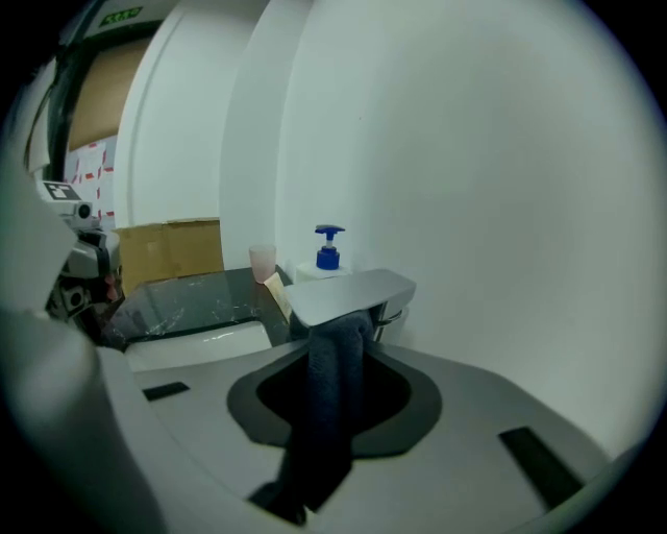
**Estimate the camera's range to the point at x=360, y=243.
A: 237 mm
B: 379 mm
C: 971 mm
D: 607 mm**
A: 237 mm

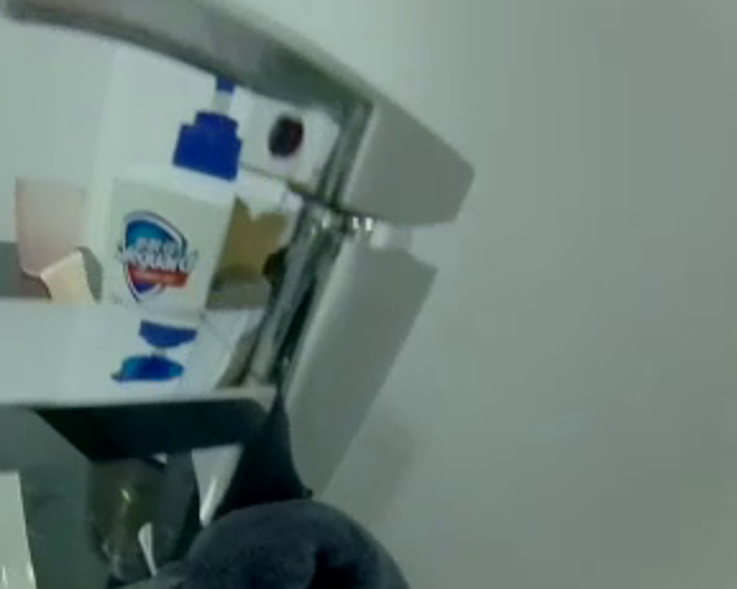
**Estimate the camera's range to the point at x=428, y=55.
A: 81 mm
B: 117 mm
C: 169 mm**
C: 169 mm

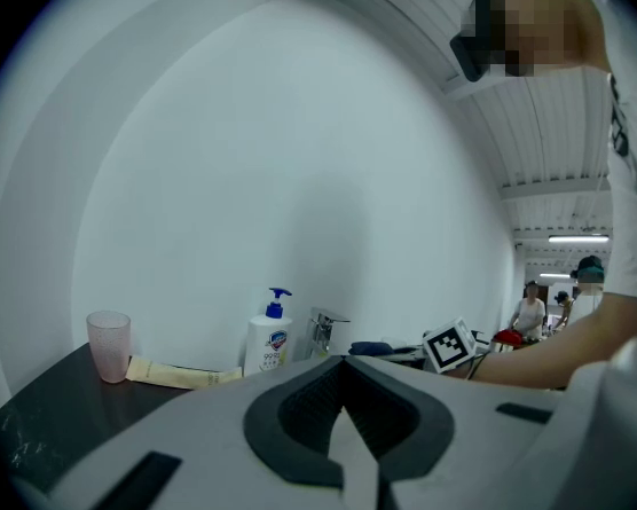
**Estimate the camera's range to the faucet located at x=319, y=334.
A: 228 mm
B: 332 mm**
B: 332 mm

